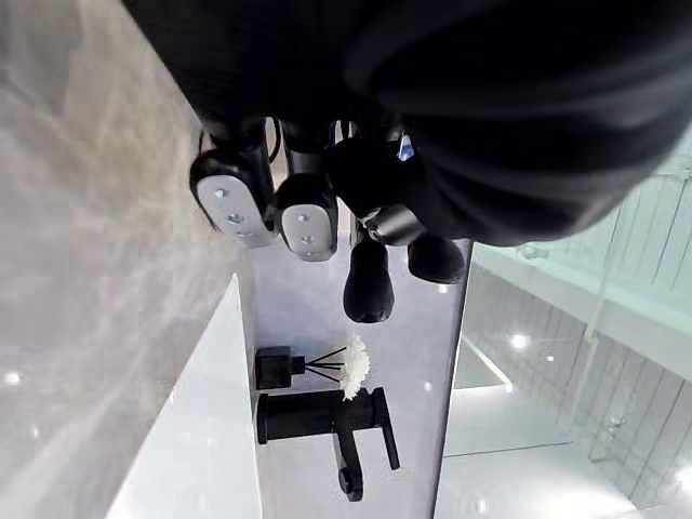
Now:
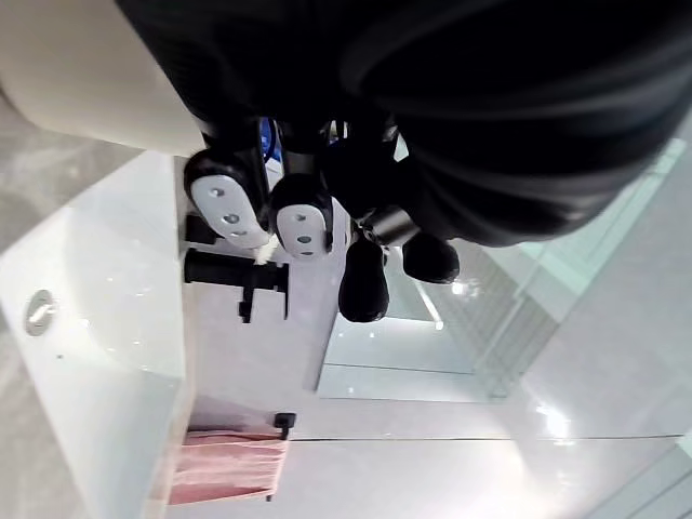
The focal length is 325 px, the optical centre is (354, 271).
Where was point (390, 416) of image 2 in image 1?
out of view
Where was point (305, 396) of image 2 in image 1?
out of view
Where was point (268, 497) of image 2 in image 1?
out of view
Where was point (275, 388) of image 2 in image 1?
out of view
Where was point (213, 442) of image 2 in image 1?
out of view
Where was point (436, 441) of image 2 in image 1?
out of view
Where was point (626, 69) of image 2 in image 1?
on the gripper
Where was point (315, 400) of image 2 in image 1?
out of view
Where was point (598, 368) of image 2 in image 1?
out of view
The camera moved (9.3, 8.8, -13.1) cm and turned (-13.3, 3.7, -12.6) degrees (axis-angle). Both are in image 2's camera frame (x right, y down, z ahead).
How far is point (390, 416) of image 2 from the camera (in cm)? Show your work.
In image 1: out of view, so can't triangulate
Estimated depth ≈ 101.6 cm
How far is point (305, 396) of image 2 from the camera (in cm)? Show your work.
In image 1: out of view, so can't triangulate
Estimated depth ≈ 90.6 cm
